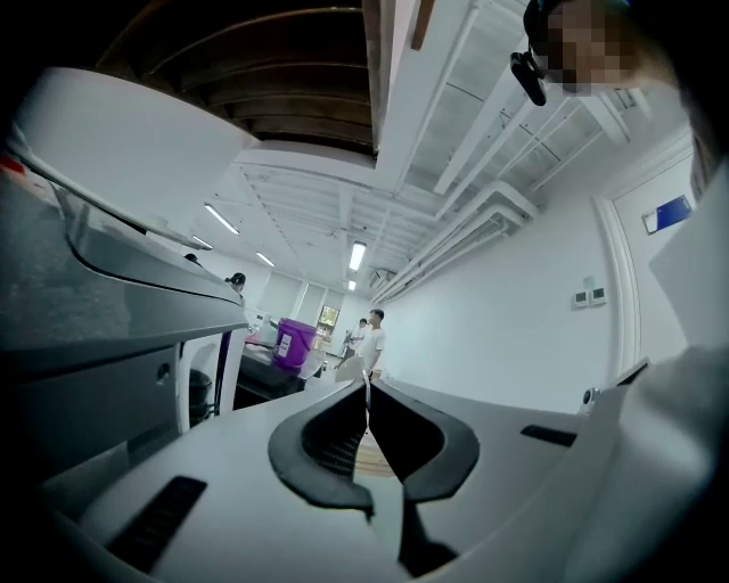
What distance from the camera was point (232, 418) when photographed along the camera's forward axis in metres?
0.06

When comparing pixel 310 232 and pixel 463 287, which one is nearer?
pixel 463 287

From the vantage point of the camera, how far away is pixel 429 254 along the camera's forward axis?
2242 mm

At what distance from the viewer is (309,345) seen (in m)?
0.66

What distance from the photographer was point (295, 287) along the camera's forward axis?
457.3 centimetres

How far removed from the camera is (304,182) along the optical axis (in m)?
1.99

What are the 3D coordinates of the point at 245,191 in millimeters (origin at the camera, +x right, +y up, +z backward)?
(-1863, 1638, -2177)

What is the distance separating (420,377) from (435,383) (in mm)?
364

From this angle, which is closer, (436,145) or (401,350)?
(436,145)

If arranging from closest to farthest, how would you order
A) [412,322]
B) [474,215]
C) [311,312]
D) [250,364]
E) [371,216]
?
[250,364] < [474,215] < [371,216] < [412,322] < [311,312]

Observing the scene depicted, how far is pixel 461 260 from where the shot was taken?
80.13 inches

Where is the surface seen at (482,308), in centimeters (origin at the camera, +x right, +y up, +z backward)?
(114.8, -12.7, -146.3)

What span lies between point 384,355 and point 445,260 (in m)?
2.78

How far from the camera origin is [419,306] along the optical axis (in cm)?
298.2

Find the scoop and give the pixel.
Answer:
(351, 368)

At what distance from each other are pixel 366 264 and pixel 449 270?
1.93m

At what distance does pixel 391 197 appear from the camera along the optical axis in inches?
60.51

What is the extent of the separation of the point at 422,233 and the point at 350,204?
1.10 meters
